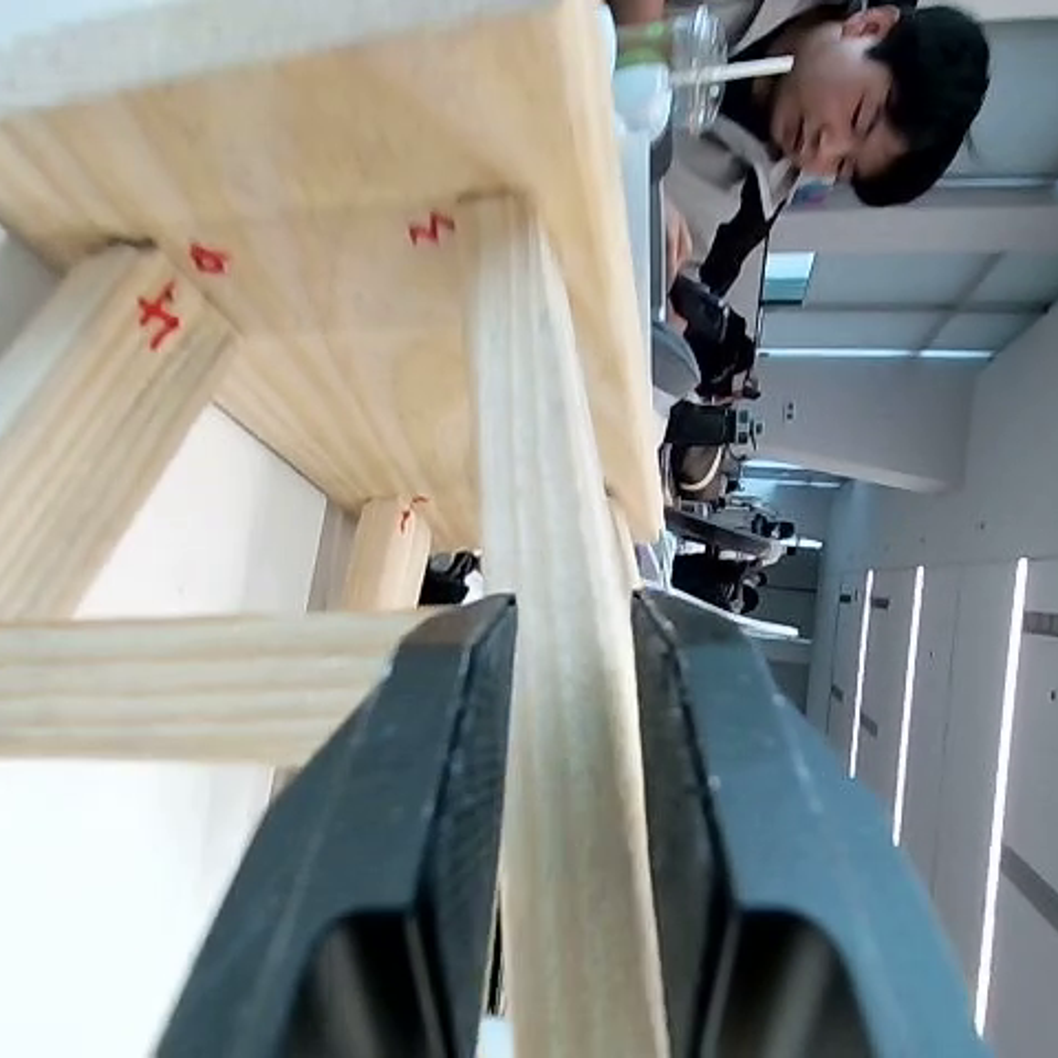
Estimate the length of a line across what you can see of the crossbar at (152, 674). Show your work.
Actual size: about 3.0 cm
Endpoints: (152, 621), (154, 760)
Size in pixels = sqrt((154 - 152)^2 + (760 - 621)^2) = 139 px
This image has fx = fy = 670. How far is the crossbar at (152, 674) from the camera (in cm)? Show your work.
Distance from the camera = focal length * actual size / size in pixels = 670 * 3.0 / 139 = 14.5 cm
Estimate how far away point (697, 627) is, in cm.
7.8
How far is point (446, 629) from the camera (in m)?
0.081
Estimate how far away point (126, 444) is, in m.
0.186
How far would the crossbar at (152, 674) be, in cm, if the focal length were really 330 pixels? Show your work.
Distance from the camera = focal length * actual size / size in pixels = 330 * 3.0 / 139 = 7.1 cm
